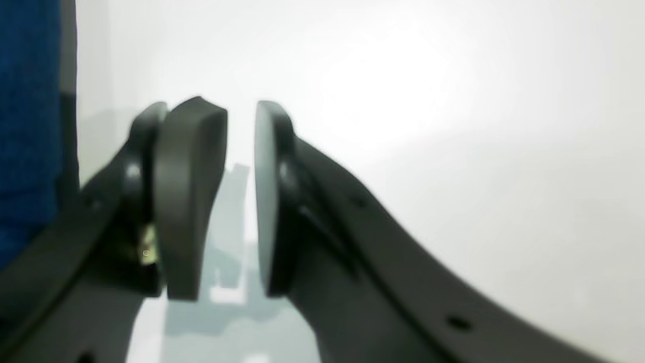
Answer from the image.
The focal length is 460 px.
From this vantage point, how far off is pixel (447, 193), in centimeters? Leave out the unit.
16.2

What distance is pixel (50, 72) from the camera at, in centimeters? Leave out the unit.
15.1

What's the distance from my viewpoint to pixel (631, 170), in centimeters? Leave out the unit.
15.8

